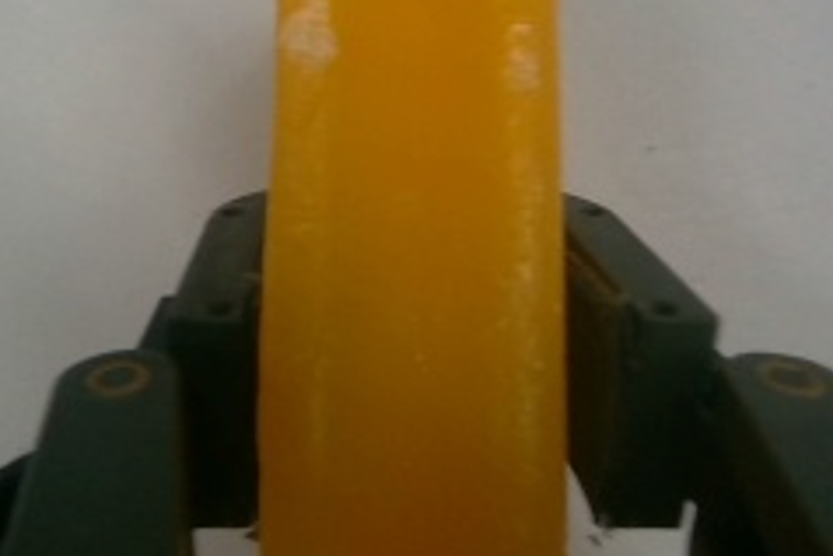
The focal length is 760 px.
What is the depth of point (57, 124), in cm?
14.3
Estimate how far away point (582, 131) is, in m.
0.141
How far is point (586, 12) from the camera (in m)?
0.143
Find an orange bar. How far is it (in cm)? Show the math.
Pixel: (411, 326)
Edges: (271, 209), (558, 209)
Span in pixels = 558 − 271 = 287 px
Physical span ≈ 2.9 cm
Depth = focal length × physical span / span in pixels = 760 × 2.9 / 287 = 7.7 cm
